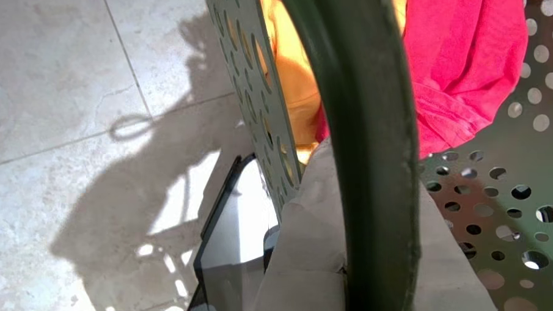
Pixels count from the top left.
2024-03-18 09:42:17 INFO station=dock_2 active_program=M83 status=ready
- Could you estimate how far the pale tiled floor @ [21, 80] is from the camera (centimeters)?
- 75.5 cm
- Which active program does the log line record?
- M83
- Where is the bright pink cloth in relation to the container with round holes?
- Inside it
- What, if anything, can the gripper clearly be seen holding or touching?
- It isn't clear from the photo that the gripper is holding or touching anything.
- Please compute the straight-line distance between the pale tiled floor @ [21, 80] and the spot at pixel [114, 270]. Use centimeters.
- 38.0 cm
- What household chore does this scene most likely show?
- Handling laundry
